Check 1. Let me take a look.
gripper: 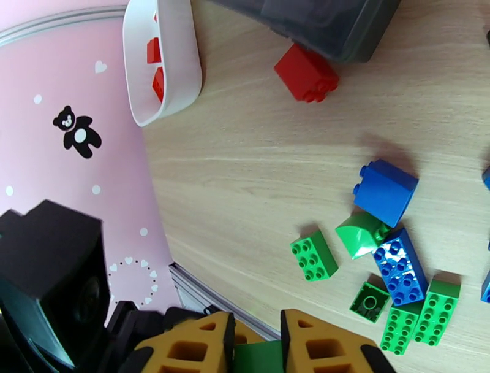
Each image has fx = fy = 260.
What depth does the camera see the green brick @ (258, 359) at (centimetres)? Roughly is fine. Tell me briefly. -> I'd estimate 7 centimetres.
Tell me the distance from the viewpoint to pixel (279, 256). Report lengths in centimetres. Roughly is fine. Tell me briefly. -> It's roughly 32 centimetres from the lens.
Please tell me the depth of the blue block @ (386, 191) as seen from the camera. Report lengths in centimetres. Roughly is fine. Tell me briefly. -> I'd estimate 16 centimetres.
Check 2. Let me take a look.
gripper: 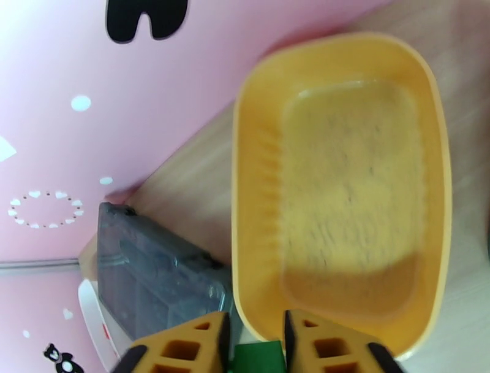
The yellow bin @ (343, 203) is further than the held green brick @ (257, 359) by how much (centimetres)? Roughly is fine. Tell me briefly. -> 15 centimetres, approximately.
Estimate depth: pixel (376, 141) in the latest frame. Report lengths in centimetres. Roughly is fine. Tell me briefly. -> Roughly 20 centimetres.
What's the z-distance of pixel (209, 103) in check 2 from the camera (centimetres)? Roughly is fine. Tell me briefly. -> I'd estimate 29 centimetres.
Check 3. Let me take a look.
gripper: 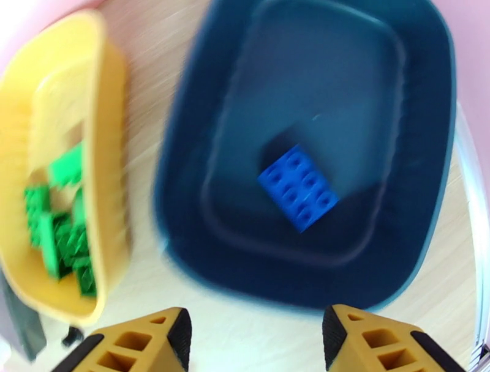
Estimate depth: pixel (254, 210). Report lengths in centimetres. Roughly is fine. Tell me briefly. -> 19 centimetres.
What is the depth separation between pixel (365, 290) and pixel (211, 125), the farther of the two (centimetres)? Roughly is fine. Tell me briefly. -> Just about 3 centimetres.
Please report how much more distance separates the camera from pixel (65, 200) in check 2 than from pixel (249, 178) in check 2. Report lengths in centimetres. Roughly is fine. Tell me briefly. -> Something like 13 centimetres.
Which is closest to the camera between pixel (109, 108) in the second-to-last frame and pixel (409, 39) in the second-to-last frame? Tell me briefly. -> I'd say pixel (409, 39) in the second-to-last frame.
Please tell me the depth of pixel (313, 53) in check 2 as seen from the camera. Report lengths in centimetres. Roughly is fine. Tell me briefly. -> I'd estimate 18 centimetres.
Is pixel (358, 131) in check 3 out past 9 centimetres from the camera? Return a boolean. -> true
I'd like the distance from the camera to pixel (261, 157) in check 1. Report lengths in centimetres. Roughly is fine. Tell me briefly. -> Close to 29 centimetres.
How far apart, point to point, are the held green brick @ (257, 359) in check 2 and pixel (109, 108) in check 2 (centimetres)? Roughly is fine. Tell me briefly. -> Around 26 centimetres.
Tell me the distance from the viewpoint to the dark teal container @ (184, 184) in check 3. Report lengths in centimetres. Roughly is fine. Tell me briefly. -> It's about 16 centimetres away.
